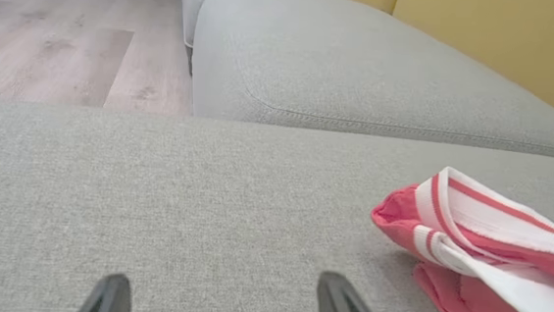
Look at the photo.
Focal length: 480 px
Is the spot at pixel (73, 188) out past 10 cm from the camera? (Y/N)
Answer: Y
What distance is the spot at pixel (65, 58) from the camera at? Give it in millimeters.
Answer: 1758 mm
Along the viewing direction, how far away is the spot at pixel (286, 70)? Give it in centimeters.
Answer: 70.8 cm
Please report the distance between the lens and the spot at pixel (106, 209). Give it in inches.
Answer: 9.7 in
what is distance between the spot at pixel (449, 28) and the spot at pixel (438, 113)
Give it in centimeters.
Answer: 74.0 cm
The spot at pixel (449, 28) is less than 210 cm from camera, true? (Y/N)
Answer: Y
